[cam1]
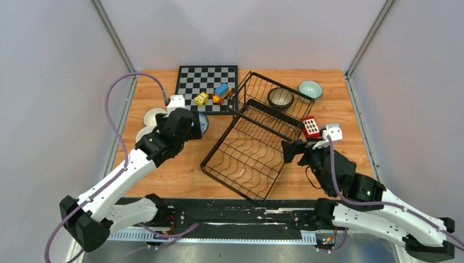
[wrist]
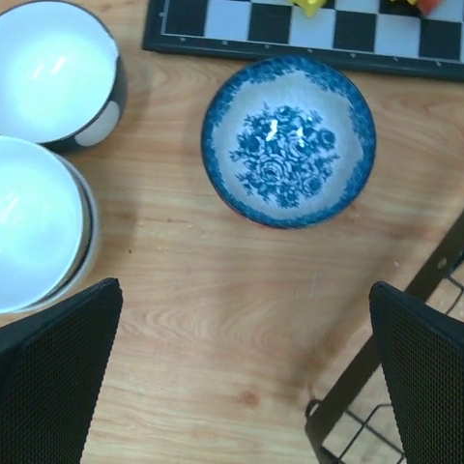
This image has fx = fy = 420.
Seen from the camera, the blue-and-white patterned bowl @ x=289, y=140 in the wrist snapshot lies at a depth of 33.1 cm.
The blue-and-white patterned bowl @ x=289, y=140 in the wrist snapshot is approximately 11.8 cm in width.
